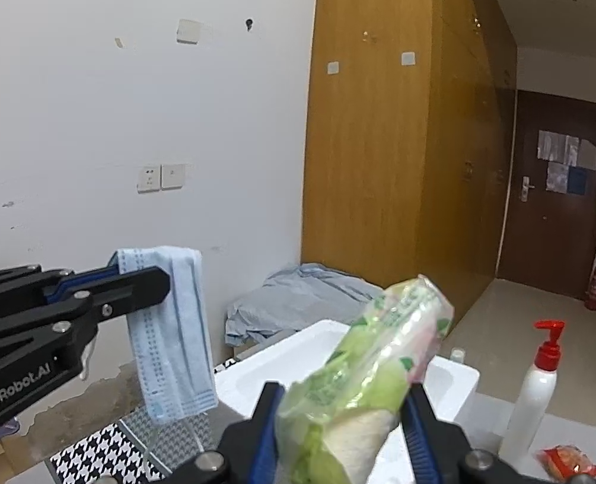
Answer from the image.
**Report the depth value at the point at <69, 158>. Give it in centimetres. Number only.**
89.5

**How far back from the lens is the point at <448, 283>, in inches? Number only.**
76.5

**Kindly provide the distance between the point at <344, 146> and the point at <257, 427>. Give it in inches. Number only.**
61.2

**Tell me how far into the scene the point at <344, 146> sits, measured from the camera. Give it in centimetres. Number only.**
155.6

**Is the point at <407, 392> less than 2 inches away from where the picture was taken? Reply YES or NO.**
NO

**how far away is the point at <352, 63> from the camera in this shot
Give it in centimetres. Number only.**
145.8

